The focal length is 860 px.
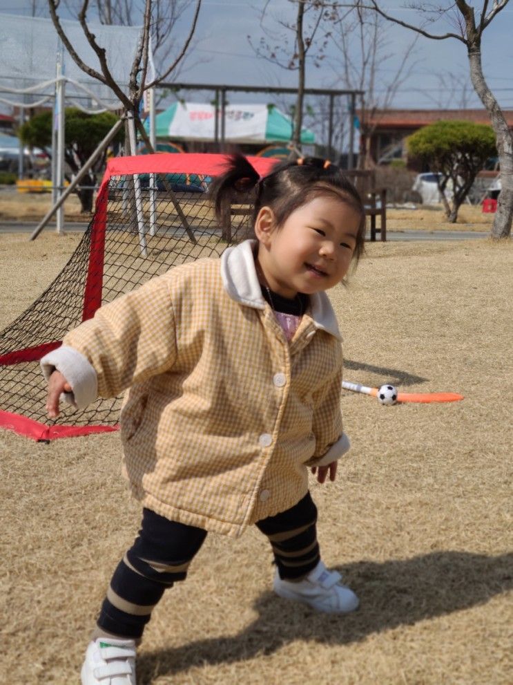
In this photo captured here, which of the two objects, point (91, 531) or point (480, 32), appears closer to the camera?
point (91, 531)

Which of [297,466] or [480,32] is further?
[480,32]

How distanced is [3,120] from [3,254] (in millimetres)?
31855

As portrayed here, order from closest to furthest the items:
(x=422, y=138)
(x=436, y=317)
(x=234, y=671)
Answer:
(x=234, y=671), (x=436, y=317), (x=422, y=138)

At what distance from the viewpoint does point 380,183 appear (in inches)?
962

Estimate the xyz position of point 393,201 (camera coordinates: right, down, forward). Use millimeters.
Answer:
(3759, -3853, 23406)

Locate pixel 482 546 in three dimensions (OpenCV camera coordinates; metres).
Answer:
(0.67, 0.61, 2.55)

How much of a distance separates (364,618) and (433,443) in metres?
1.37

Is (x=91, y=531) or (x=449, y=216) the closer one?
(x=91, y=531)

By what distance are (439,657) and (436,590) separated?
0.33m

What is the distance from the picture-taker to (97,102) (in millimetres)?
10719

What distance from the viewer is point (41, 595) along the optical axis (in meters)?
2.23

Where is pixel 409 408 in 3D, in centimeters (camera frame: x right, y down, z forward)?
(69, 30, 390)

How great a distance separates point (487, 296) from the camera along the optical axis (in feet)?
21.4

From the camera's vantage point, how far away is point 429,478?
304cm

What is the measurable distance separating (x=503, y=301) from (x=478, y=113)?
32251mm

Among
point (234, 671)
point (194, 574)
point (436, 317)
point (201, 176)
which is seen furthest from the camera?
point (436, 317)

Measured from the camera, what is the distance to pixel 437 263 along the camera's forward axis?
7.94 meters

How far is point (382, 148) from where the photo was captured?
1574 inches

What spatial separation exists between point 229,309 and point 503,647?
1.03 m

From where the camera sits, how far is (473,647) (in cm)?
202

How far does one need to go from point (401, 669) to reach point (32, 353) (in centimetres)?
307

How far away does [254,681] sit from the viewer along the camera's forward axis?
1.89 m
